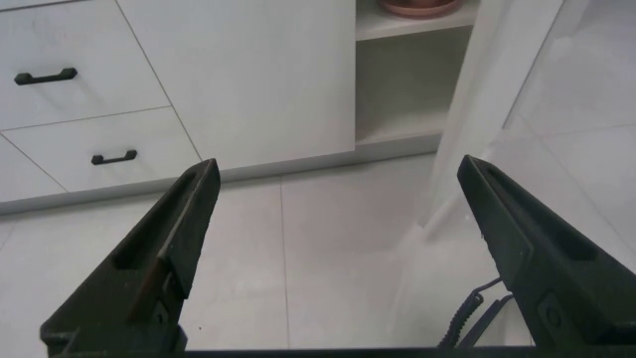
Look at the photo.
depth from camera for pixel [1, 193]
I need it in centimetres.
82.1 cm
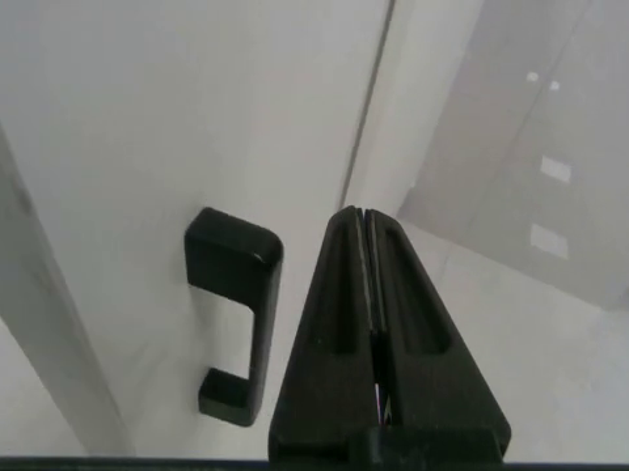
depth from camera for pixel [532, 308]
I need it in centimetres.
109.3 cm
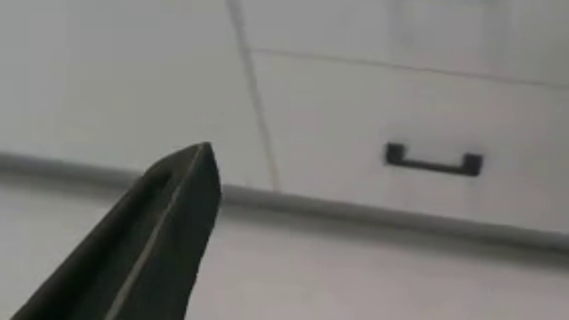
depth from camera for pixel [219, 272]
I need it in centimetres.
87.1 cm
